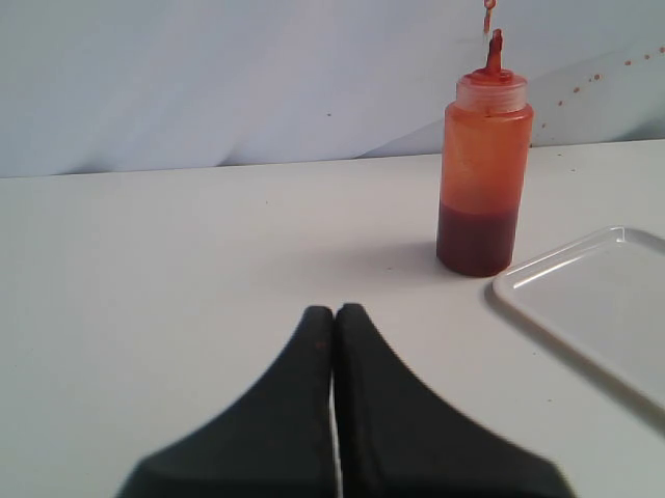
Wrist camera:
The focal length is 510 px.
The distance from the surface at (513, 103) to the surface at (418, 47) is 0.269 m.
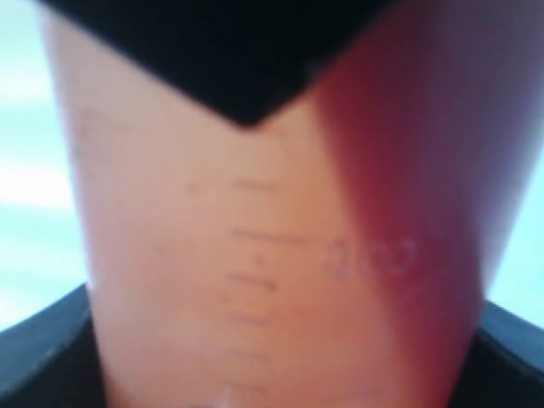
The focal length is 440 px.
The distance from the surface at (52, 225) to the surface at (1, 199) is 0.059 m.
